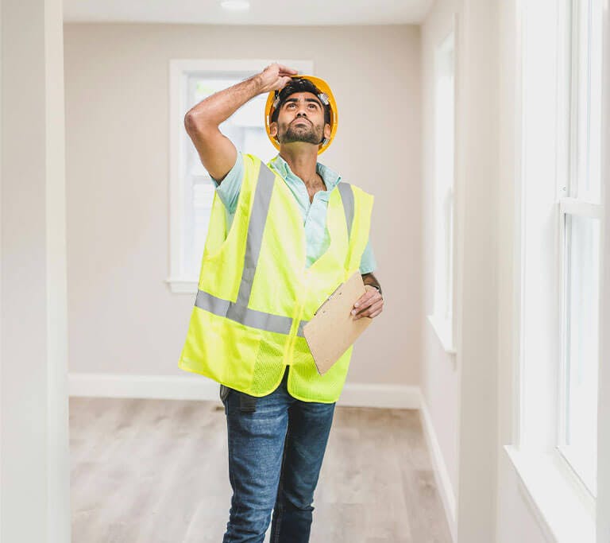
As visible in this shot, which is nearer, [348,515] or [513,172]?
[513,172]

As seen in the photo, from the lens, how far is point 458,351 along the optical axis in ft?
9.51

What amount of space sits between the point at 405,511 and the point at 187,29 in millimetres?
3420

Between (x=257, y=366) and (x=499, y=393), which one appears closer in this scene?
(x=257, y=366)

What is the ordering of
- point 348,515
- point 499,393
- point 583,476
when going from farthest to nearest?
point 348,515
point 499,393
point 583,476

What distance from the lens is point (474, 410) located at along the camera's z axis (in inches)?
109

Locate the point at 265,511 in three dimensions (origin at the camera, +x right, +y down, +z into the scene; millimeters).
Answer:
(-100, 609, 2111)

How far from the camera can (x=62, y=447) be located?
2.60m

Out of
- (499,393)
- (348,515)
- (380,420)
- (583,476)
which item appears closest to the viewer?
(583,476)

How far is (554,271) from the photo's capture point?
227cm

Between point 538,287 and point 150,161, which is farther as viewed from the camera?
point 150,161

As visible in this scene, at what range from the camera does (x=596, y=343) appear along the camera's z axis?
1.98 metres

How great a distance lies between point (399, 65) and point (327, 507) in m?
2.96

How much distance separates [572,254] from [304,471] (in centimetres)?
93

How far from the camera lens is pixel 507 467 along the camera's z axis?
2.48 m

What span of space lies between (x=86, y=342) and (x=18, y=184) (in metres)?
3.37

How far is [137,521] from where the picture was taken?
11.3 ft

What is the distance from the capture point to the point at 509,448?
2402mm

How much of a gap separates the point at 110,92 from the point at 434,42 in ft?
7.31

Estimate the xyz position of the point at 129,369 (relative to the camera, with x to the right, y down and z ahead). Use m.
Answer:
(-1.20, 0.67, 5.67)

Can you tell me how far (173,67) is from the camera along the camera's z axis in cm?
546

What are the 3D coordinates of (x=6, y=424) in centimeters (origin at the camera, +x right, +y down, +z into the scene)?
(-90, 46, 250)

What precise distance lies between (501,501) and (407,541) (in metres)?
0.76
